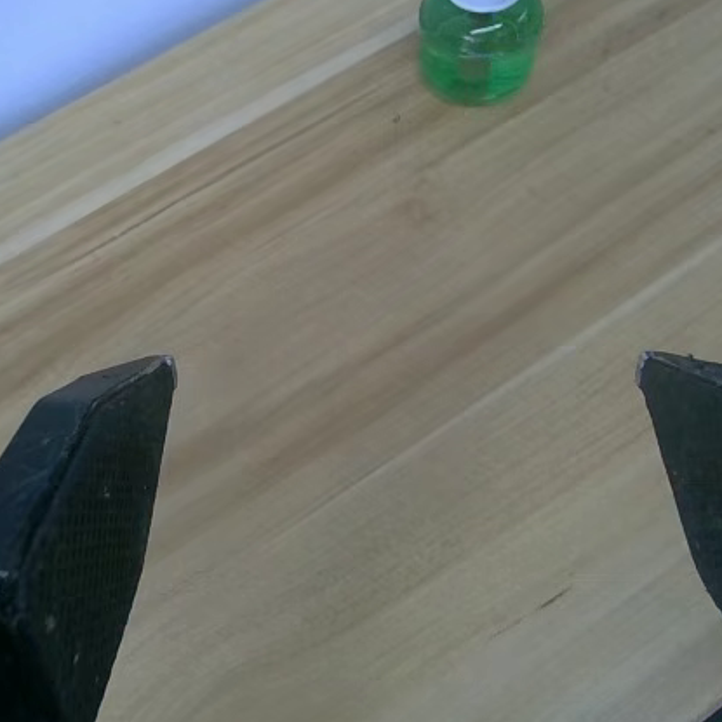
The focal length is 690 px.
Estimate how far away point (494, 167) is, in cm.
23.0
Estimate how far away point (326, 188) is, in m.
0.235
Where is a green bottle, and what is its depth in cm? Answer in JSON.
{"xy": [482, 9], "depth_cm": 21.0}
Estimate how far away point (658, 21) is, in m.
0.246
